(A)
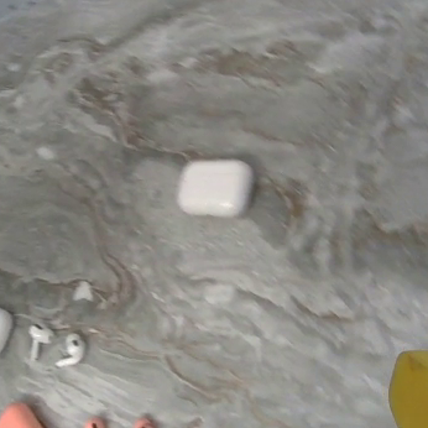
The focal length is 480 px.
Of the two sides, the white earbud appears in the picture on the left.
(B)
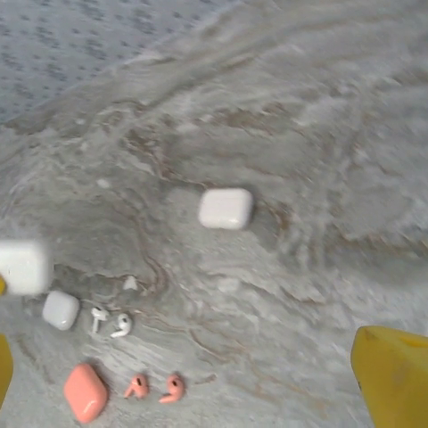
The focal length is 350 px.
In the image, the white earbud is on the left.
